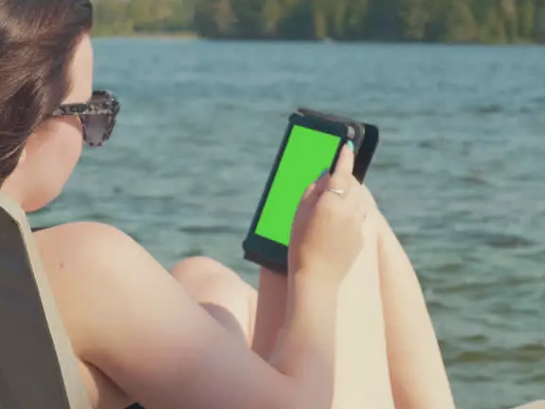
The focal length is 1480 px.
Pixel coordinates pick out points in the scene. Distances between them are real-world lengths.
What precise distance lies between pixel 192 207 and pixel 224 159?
16.4 ft

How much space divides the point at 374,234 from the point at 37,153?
32.1 inches

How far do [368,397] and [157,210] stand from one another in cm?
1026

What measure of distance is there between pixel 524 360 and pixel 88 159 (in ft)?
38.9

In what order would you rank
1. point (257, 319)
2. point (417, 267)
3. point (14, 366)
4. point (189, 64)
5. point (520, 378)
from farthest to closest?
point (189, 64), point (417, 267), point (520, 378), point (257, 319), point (14, 366)

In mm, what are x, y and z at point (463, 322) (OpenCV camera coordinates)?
(992, 614, 7759)

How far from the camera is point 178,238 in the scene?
10856 millimetres

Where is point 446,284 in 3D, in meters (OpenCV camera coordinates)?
(1.04, 0.48, 8.94)

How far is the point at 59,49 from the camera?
1800 mm

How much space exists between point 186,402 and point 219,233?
937 cm

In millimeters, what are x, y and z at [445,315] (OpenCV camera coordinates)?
(921, 590, 7952)

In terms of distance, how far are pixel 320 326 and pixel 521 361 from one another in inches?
208

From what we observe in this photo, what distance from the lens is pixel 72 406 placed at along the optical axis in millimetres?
1606

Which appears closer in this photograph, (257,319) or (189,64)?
(257,319)

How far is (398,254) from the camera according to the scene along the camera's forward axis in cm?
254

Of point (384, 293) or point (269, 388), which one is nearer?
point (269, 388)

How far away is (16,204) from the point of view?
4.92 ft

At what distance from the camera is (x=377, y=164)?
17.3 metres

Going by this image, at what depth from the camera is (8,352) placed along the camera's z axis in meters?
1.66

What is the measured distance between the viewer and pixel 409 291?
2.56 metres

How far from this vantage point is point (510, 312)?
8.04 m

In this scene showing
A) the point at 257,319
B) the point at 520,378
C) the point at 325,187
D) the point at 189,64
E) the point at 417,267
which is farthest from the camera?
the point at 189,64
